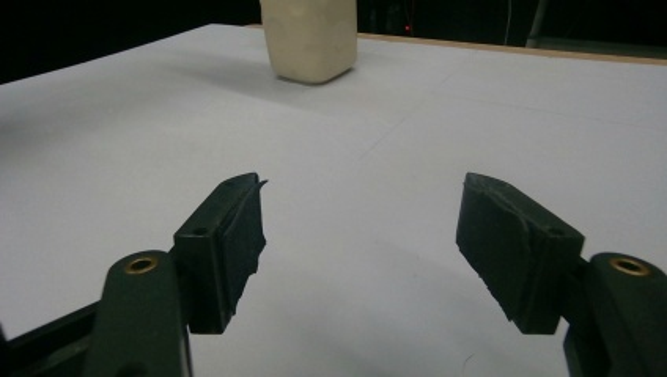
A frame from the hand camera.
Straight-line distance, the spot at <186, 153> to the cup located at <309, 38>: 6.3in.
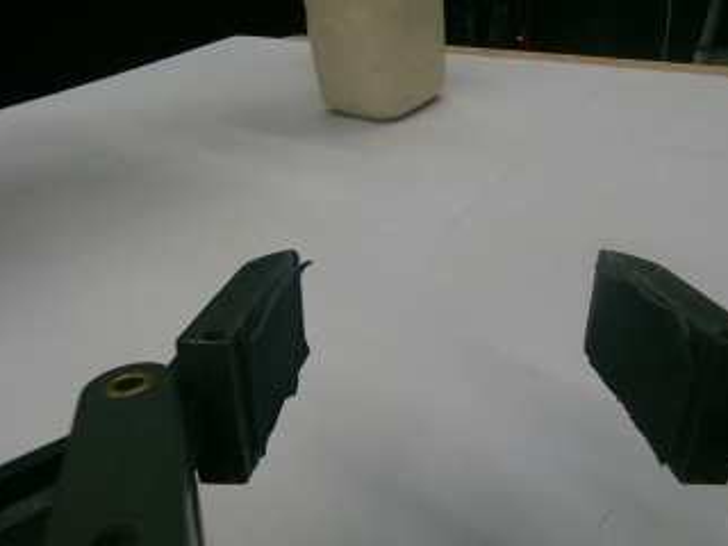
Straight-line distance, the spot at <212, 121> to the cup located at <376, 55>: 6.2in.
